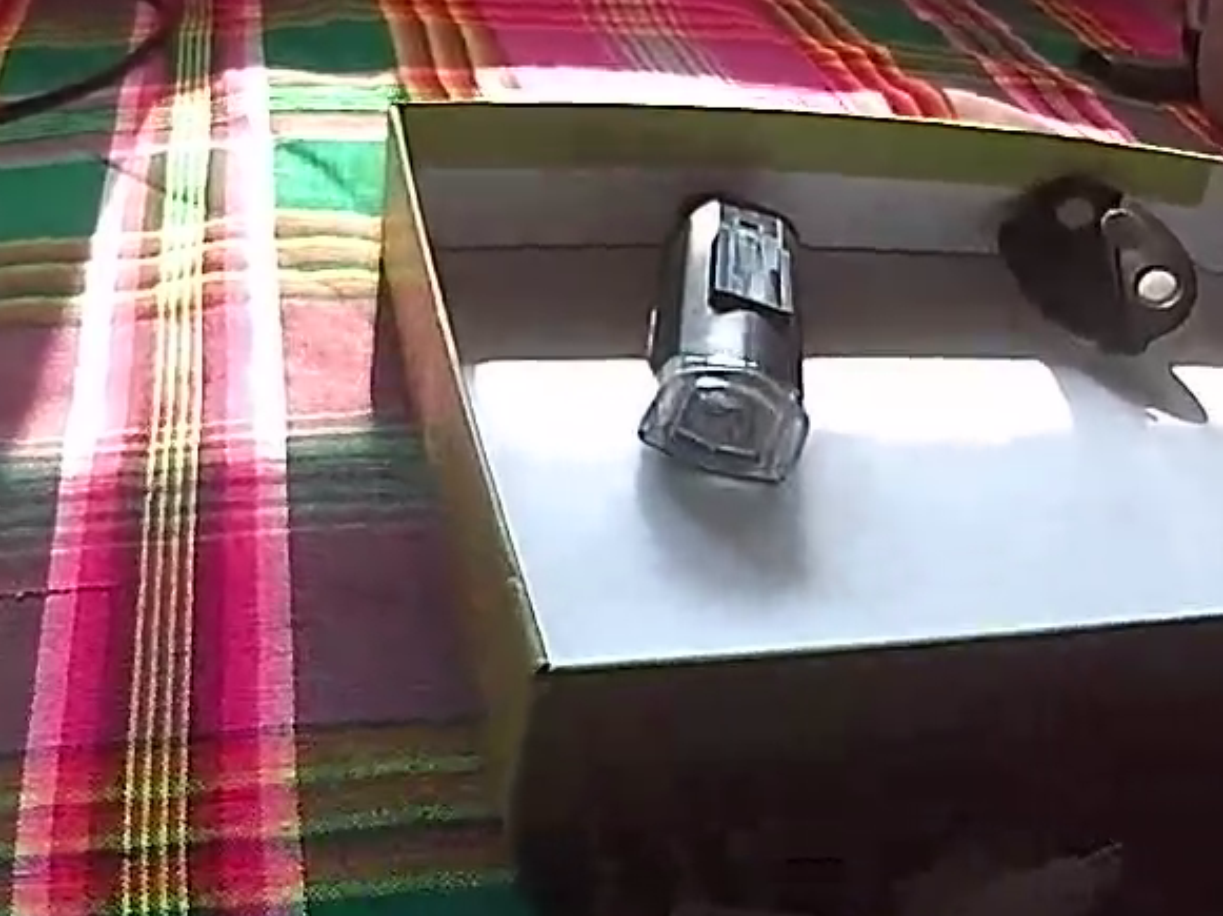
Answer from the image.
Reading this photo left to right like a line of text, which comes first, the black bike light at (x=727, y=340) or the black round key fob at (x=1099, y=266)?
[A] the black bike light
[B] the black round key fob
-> A
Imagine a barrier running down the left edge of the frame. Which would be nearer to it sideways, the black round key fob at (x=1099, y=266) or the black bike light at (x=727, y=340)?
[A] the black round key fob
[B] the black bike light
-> B
